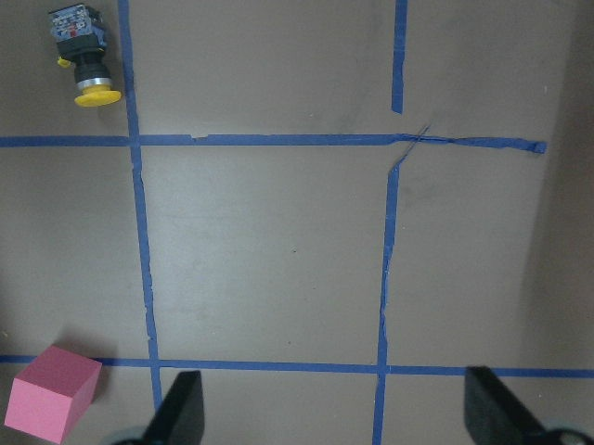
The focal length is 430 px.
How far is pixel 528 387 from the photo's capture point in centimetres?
44.3

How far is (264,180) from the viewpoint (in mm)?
407

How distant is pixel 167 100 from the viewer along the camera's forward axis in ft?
1.293

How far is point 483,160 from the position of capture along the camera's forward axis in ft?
1.285

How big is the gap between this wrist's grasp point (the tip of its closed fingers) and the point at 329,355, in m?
0.298

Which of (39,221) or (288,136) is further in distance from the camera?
(39,221)

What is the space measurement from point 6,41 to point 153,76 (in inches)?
5.48

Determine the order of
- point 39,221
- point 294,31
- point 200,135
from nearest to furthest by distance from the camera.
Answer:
point 294,31 → point 200,135 → point 39,221

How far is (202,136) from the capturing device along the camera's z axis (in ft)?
1.312

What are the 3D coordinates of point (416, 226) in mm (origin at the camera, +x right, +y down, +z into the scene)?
(112, 3, 409)

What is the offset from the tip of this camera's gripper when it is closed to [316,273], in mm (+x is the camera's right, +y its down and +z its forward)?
(6, -9, 265)

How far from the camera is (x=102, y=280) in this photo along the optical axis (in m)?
0.440

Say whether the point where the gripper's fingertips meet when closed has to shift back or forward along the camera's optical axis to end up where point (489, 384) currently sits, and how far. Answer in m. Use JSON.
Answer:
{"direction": "back", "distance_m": 0.031}

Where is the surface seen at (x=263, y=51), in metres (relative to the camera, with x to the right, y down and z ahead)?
(-0.031, -0.152, 0.379)

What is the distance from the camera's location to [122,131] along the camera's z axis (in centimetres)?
40.3

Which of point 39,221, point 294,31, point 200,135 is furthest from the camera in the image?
point 39,221

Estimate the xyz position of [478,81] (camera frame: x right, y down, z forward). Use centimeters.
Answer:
(15.7, -12.5, 37.5)

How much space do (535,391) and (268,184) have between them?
1.144 ft

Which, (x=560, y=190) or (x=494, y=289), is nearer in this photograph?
(x=560, y=190)

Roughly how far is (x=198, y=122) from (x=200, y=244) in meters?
0.117

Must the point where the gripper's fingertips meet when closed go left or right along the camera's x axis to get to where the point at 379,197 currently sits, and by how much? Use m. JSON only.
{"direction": "right", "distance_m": 0.064}

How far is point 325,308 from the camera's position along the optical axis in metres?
0.434

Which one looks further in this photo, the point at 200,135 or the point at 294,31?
the point at 200,135

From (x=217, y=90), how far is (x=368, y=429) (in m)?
0.382

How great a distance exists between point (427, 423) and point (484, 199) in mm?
246

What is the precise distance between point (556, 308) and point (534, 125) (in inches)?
7.10

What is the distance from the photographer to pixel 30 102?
40.2 cm
